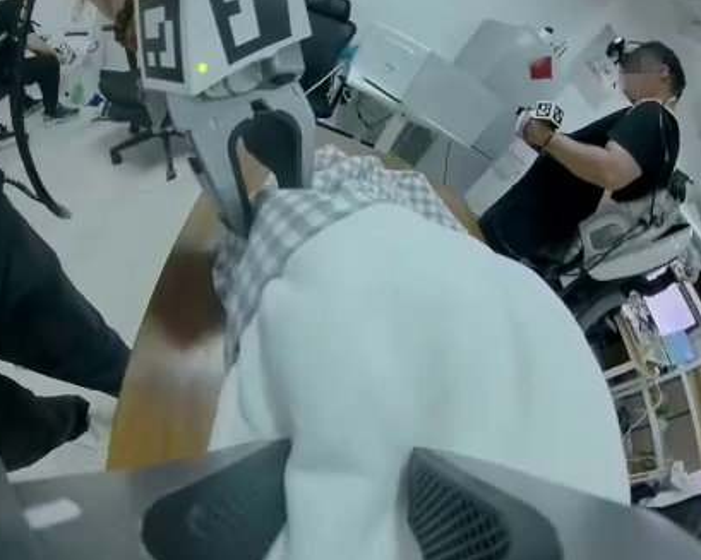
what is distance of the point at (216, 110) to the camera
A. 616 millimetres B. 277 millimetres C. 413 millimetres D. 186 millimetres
D. 186 millimetres
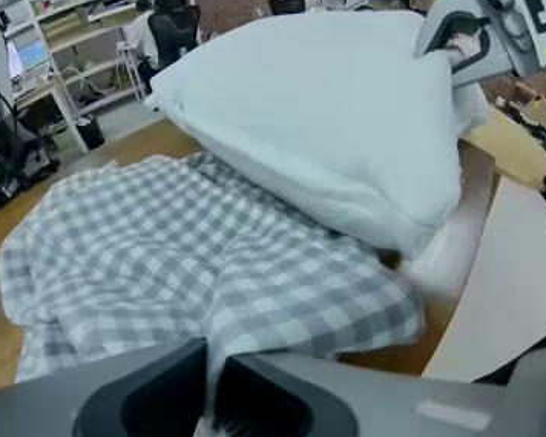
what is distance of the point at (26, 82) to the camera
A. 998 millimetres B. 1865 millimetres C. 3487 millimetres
A. 998 millimetres
